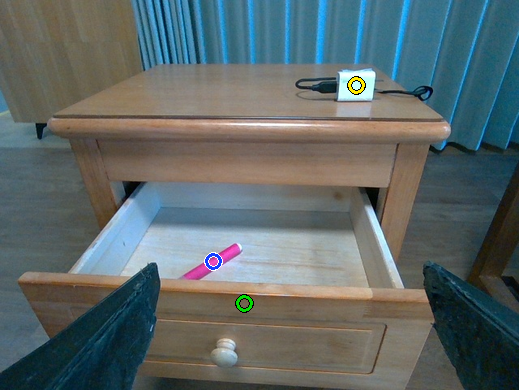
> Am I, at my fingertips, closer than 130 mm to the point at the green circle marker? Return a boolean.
false
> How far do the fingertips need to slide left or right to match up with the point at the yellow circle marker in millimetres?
right: 118 mm
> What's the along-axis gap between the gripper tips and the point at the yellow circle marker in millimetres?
approximately 367 mm
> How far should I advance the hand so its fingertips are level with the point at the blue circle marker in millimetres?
approximately 261 mm
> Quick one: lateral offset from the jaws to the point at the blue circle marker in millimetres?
left: 73 mm
